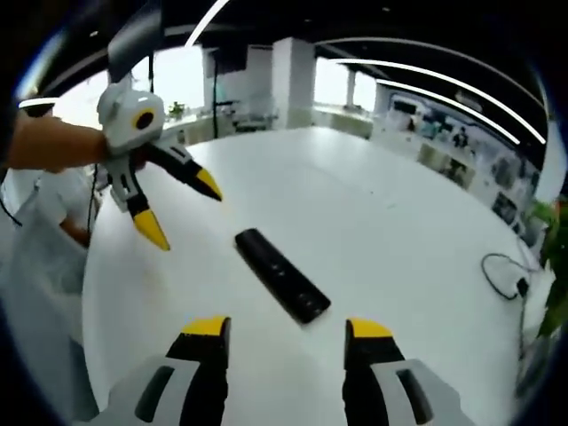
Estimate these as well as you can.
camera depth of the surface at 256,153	57.4 cm
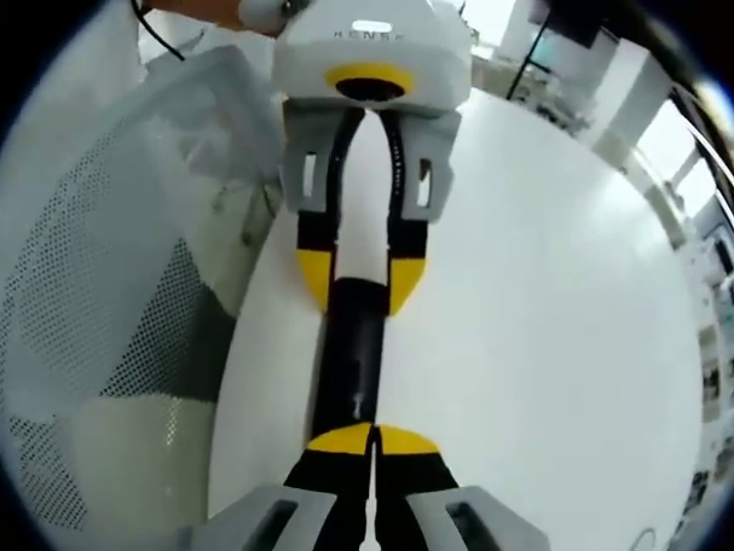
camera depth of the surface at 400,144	12.3 cm
